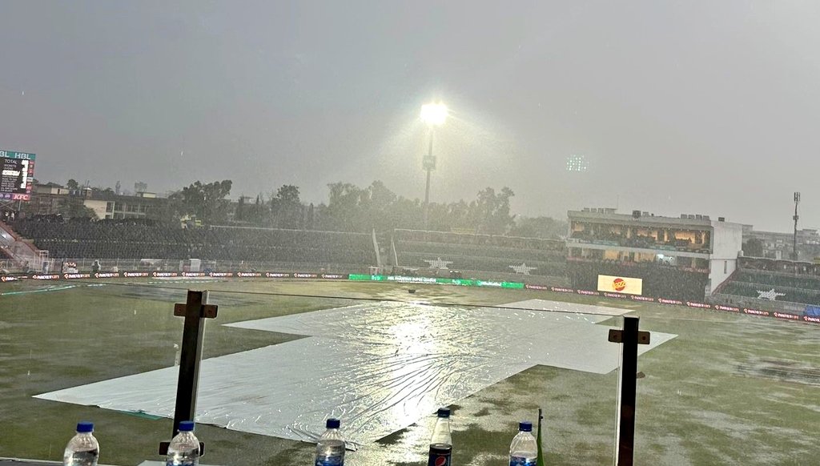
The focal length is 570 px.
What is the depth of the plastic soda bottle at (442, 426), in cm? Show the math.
Opposite edges: (441, 407), (441, 445)
True size ≈ 21.6 cm
Size in pixels = 445 − 407 = 38 px
Depth = focal length × true size / size in pixels = 570 × 21.6 / 38 = 324.0 cm
